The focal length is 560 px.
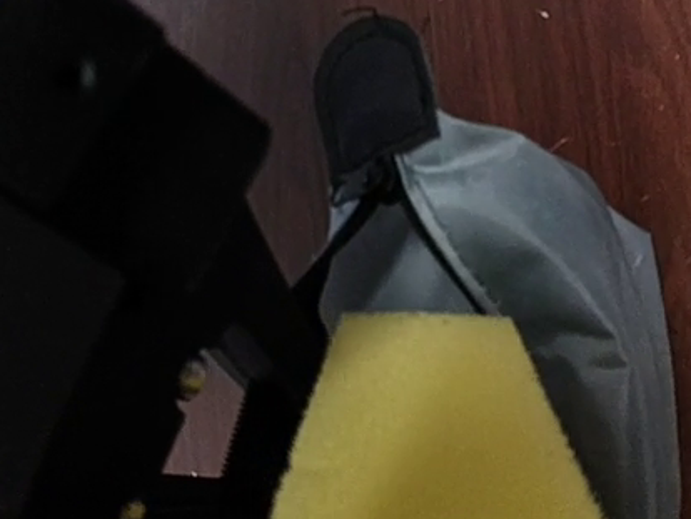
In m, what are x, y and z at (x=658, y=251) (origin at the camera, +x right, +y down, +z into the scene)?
(0.104, -0.002, 0.167)

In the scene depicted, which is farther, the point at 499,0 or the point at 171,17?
the point at 171,17

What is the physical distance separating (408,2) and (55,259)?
0.841 ft

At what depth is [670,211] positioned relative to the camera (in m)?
0.16

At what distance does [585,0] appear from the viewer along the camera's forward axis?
0.19 metres

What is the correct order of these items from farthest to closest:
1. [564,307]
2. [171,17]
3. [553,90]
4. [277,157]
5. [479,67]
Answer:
[171,17] > [277,157] > [479,67] > [553,90] > [564,307]

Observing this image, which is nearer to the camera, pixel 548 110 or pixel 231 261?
pixel 231 261

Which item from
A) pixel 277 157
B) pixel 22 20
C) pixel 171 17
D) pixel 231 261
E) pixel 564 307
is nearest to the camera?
pixel 22 20

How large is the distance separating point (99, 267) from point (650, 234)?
17.6 cm

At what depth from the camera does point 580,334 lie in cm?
12.8

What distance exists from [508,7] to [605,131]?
2.87 inches

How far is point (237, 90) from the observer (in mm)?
362

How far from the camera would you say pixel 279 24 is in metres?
0.33

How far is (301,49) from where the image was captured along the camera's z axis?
314mm

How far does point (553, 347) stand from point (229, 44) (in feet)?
1.09

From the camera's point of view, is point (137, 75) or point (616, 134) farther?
point (616, 134)

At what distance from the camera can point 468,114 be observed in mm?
226

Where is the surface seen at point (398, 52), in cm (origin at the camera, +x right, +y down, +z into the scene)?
(1.2, -5.0, 13.0)

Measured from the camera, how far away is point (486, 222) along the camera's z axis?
128 millimetres

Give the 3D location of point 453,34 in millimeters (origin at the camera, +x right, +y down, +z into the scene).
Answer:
(47, -101, 235)

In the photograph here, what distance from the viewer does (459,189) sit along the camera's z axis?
130mm

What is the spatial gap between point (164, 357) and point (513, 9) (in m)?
0.21

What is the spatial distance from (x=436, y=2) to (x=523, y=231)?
162 millimetres
